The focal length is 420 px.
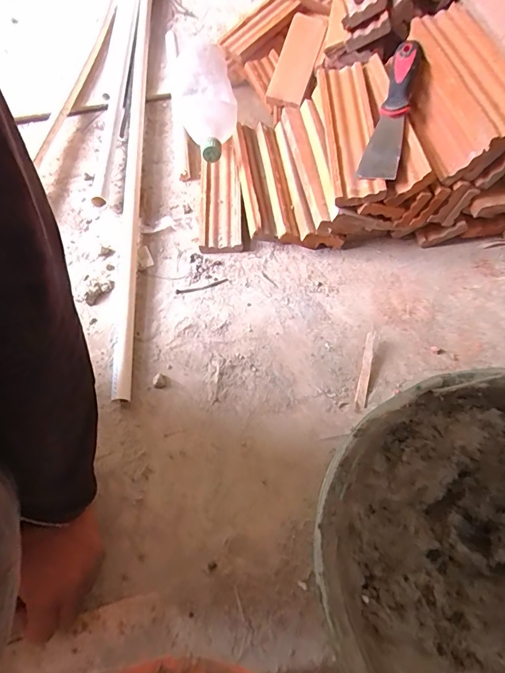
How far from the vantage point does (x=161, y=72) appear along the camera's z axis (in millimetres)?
791

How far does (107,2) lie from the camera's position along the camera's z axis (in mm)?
925

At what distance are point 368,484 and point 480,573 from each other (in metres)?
0.103

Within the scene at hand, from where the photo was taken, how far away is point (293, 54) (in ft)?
2.223

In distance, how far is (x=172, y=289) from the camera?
0.585 m

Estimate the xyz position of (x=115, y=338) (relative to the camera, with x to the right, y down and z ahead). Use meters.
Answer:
(-0.177, 0.003, 0.548)

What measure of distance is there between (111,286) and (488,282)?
514mm

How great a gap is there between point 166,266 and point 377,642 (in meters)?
0.489

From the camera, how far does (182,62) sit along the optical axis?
2.409ft

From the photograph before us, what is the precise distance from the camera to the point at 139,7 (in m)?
0.853

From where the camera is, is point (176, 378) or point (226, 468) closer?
point (226, 468)

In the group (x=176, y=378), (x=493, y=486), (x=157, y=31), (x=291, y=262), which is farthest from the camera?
(x=157, y=31)

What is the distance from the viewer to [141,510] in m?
0.459

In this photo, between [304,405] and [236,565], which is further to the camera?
[304,405]

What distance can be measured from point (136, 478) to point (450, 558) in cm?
31.9

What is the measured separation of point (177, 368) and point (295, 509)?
0.706ft

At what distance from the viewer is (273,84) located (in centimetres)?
72.5

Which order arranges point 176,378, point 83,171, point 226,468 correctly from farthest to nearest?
point 83,171, point 176,378, point 226,468

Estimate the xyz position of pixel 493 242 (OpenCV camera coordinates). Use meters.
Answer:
(0.339, -0.132, 0.594)

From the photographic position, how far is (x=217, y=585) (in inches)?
16.64

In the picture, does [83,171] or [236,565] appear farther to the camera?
[83,171]

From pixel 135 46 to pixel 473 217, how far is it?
68.7cm

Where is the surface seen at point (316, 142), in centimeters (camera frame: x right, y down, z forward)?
(8.7, -26.4, 57.7)
